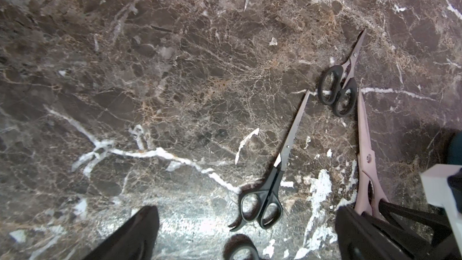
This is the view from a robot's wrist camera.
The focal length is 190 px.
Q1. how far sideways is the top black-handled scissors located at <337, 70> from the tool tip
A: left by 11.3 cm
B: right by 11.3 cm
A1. B

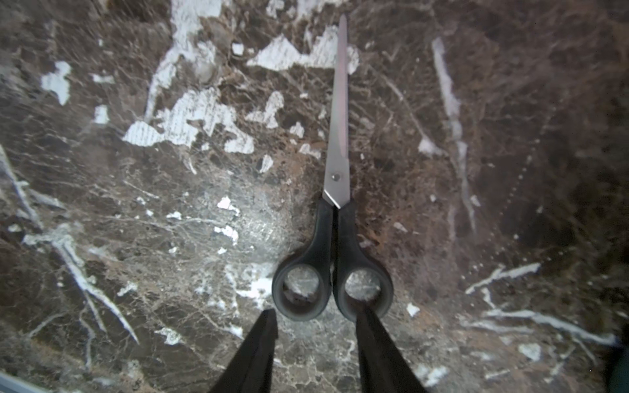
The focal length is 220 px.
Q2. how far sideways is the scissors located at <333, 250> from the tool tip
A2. right by 1.0 cm

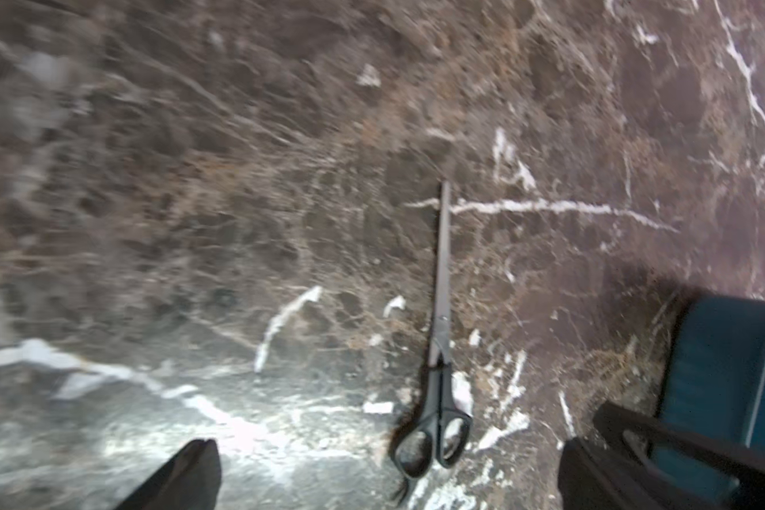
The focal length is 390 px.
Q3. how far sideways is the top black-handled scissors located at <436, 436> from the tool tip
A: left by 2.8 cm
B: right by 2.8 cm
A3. B

